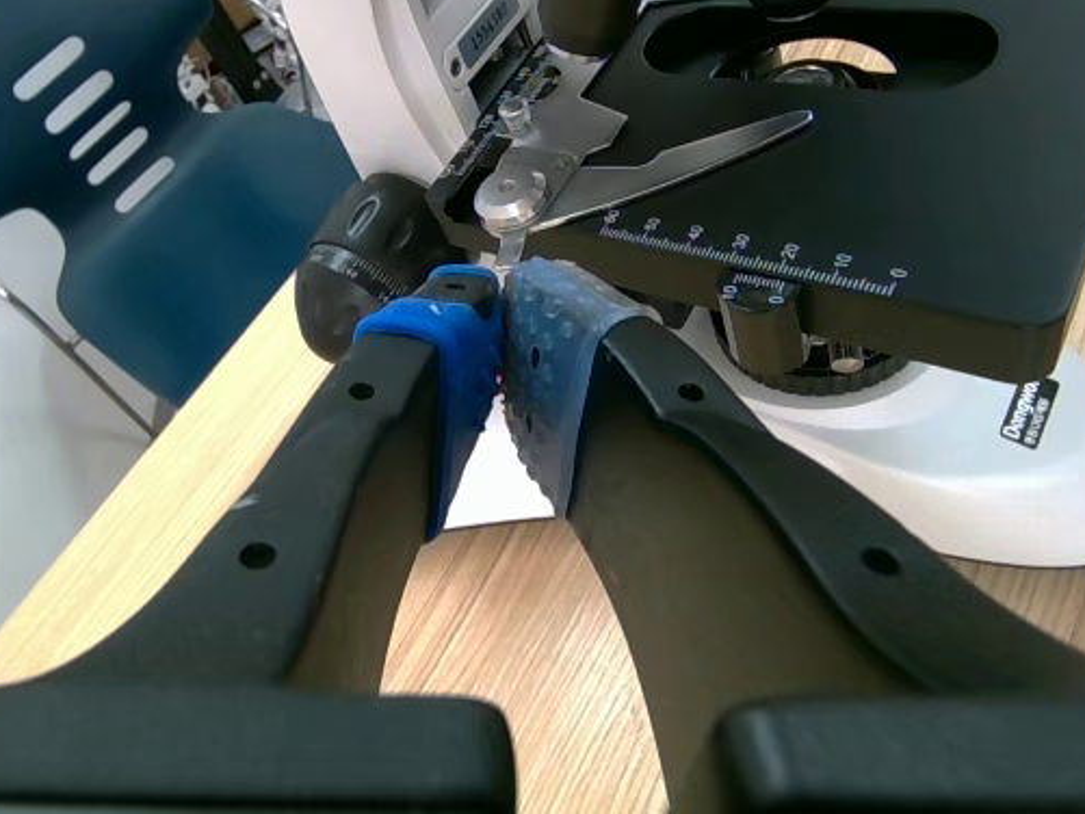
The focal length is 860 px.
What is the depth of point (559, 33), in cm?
18.5
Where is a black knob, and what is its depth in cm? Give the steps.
Pixel: (759, 306)
Edges: (727, 329), (798, 317)
Size in the image = sqrt((798 - 727)^2 + (329 - 317)^2) = 72 px
True size: about 1.3 cm
Depth = focal length * true size / size in the image = 860 * 1.3 / 72 = 15.5 cm
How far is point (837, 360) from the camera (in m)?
0.247
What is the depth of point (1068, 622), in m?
0.258
